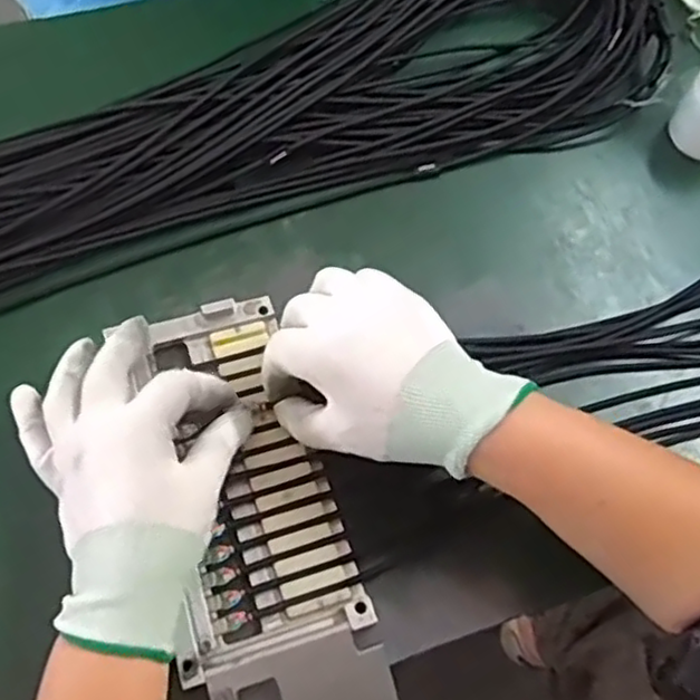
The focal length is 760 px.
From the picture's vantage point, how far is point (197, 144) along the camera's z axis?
0.489m

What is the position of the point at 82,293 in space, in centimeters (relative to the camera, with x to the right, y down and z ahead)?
(-16.2, -3.4, 46.4)

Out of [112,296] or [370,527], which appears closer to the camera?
[370,527]

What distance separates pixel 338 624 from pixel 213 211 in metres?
0.264

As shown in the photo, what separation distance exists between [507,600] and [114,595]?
0.206m

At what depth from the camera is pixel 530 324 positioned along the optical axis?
47.8 cm

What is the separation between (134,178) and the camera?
0.481m

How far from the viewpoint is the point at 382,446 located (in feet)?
1.209

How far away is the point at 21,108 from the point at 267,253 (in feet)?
0.992

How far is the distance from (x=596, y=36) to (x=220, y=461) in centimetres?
40.5

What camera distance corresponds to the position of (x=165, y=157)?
485 mm

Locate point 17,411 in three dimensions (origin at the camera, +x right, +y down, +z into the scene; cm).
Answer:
(-18.0, 3.3, 41.4)

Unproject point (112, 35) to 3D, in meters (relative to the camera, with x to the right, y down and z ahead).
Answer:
(-0.195, -0.258, 0.630)

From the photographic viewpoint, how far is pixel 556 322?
1.566 ft

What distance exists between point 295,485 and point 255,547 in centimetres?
3.9

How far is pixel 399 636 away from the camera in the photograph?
1.275 feet

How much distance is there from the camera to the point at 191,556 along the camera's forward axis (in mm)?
355

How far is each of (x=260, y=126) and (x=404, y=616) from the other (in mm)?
316

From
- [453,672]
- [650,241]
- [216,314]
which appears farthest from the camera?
[453,672]

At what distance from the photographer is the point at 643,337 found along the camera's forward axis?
478mm

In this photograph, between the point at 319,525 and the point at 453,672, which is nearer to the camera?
the point at 319,525

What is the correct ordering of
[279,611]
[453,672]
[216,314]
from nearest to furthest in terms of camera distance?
1. [279,611]
2. [216,314]
3. [453,672]
